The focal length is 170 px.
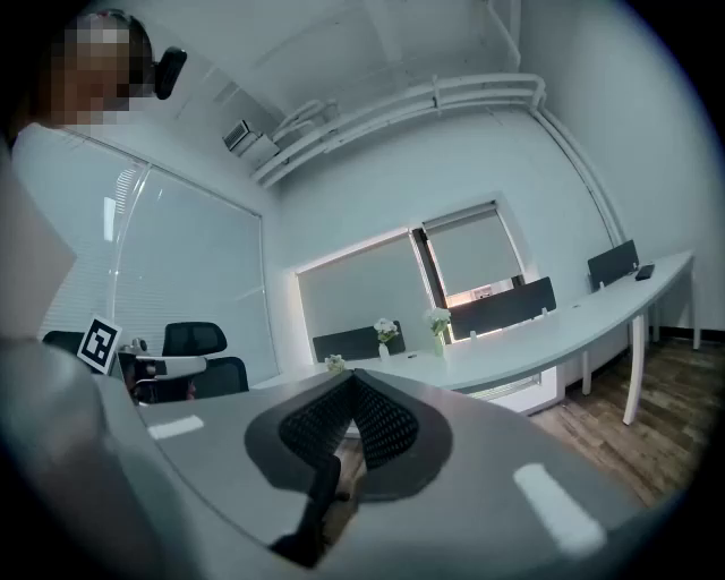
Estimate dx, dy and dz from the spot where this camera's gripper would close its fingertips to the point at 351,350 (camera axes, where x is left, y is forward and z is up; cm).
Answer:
(6.4, 121.4, -45.9)

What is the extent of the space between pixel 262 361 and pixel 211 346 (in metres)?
0.638

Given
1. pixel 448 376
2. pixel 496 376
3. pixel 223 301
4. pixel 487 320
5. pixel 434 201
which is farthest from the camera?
pixel 434 201

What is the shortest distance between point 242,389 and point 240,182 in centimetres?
187.0

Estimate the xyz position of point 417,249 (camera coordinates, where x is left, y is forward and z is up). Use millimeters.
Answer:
(-502, 1445, 328)

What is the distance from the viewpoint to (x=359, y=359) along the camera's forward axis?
1.291 metres

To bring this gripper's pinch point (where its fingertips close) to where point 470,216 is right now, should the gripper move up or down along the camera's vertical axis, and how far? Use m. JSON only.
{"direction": "up", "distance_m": 0.658}

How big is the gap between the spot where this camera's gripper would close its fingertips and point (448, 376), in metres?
0.688

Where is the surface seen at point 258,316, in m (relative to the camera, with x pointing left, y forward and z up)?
(0.877, 1.337, -0.257)

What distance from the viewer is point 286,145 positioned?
162.4 cm

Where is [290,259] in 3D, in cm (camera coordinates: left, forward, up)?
(73.3, 170.6, 28.2)

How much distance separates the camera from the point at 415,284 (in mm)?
1361

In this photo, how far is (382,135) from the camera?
58.55 inches

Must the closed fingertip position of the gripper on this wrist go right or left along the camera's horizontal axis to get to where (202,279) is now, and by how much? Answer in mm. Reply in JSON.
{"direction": "left", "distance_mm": 1144}

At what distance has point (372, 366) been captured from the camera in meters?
1.046

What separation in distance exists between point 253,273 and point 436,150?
6.689 ft

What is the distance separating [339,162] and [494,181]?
5.072 ft

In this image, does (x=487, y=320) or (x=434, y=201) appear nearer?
(x=487, y=320)

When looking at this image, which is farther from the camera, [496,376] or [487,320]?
[487,320]

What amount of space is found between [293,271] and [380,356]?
49.00 inches

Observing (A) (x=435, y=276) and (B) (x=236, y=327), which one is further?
(A) (x=435, y=276)

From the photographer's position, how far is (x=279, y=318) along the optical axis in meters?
1.492

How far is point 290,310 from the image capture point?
5.394 ft

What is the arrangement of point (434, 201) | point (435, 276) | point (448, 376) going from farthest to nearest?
point (435, 276) > point (434, 201) > point (448, 376)

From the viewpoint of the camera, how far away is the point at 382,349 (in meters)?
1.125

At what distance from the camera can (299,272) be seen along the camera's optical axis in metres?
1.819

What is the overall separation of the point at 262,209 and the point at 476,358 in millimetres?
2217
